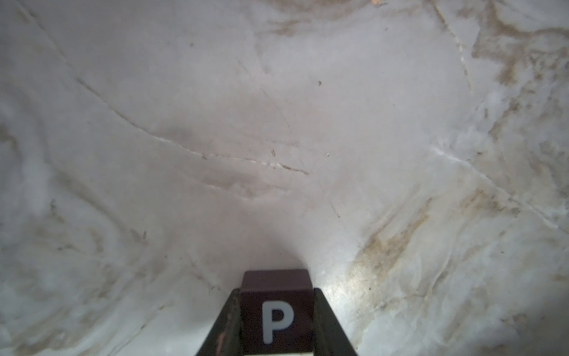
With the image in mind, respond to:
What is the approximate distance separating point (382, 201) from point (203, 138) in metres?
0.085

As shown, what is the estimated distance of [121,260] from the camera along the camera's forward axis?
0.276 feet

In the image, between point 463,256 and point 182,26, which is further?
point 463,256

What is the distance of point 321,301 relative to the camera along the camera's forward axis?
0.266ft

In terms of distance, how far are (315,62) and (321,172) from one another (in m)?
0.044

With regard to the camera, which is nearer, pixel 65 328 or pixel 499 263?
pixel 65 328

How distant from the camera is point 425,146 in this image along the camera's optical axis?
96mm

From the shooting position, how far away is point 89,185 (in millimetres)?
80

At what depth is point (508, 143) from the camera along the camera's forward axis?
0.331 feet

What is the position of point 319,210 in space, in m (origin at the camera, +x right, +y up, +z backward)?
(0.016, -0.014, -0.092)

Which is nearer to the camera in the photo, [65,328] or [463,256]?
[65,328]

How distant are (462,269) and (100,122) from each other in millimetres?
178

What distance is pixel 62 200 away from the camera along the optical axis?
7.9 cm

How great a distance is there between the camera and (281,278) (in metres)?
0.085

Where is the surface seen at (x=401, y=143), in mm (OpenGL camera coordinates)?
(54, 15, -95)

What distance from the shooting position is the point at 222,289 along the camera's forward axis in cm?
9.0

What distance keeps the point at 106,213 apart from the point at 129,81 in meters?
0.051

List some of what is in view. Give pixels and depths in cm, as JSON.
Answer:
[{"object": "grey marbled floor", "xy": [276, 122], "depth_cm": 8.7}]
